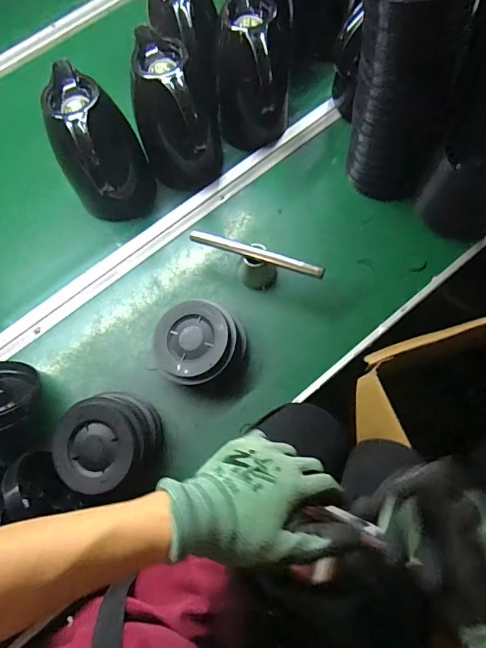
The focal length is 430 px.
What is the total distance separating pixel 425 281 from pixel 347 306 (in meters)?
0.125

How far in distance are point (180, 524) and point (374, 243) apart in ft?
1.732

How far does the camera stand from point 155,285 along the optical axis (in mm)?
687

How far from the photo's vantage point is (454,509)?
0.317 m

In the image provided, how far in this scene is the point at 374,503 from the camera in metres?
0.367

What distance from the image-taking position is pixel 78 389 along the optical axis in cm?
62.8

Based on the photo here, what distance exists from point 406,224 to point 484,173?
13.0 cm

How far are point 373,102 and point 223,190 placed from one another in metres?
0.266

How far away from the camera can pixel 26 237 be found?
0.751m

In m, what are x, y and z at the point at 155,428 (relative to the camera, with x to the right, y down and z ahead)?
(-0.117, 0.141, 0.578)

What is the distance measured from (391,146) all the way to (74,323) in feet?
1.813

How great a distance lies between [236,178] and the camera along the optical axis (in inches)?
29.14

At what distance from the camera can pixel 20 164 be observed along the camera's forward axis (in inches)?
29.97

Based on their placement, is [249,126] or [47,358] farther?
[249,126]

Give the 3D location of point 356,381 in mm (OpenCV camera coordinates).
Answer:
(167, 85, 633)

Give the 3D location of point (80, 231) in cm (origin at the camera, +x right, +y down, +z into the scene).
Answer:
(-28.1, -16.0, 74.3)

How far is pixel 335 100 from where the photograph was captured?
0.769 m

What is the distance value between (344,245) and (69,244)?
1.522 feet

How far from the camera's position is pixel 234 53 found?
0.648 metres

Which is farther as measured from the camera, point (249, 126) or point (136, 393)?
point (249, 126)

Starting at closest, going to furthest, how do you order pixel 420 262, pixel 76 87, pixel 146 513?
pixel 146 513 → pixel 76 87 → pixel 420 262

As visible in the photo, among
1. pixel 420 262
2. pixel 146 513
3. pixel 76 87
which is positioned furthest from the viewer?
pixel 420 262

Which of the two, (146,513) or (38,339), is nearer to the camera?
(146,513)
